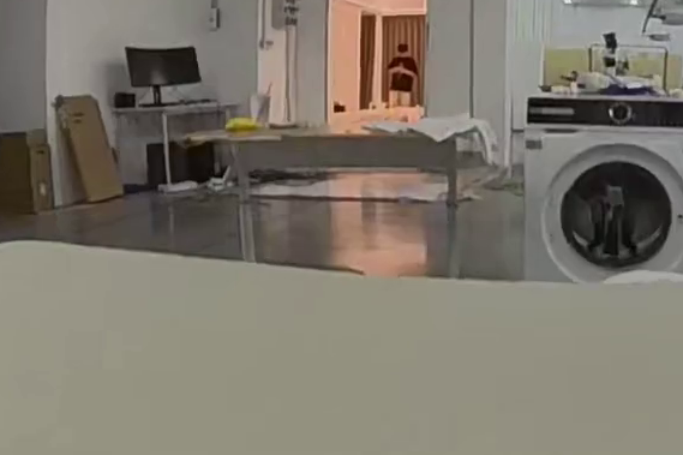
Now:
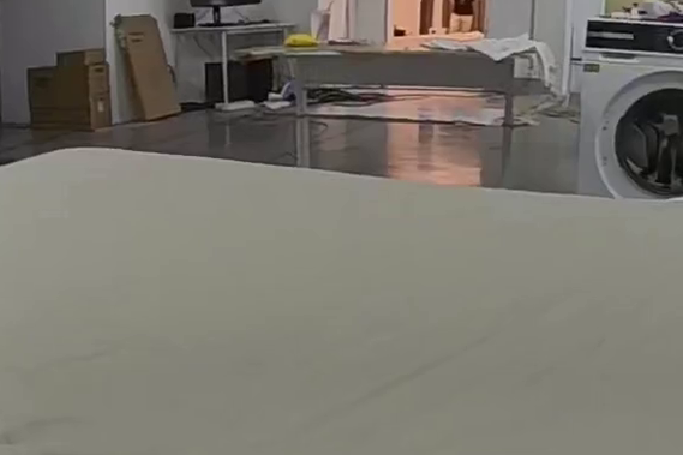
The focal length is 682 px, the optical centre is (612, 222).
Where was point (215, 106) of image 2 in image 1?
[157, 187]
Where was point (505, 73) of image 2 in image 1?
[447, 151]
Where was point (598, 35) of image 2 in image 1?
[538, 111]
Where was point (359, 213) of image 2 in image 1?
[309, 310]
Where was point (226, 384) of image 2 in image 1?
out of view
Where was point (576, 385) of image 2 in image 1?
out of view
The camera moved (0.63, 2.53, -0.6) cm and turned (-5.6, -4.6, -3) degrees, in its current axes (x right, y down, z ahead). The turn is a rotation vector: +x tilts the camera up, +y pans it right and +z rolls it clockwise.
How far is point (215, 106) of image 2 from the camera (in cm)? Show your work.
In image 1: (157, 187)
Lens distortion: too large to triangulate
Depth by eye ≈ 545.9 cm
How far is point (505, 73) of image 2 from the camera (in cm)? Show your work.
In image 1: (447, 151)
Lens distortion: small
Without the rotation = (447, 151) rotated by (5.6, 4.6, 3) degrees = (508, 77)
Shift in y = 77 − 73 = 4 px, too small to triangulate
Depth by eye ≈ 203.4 cm
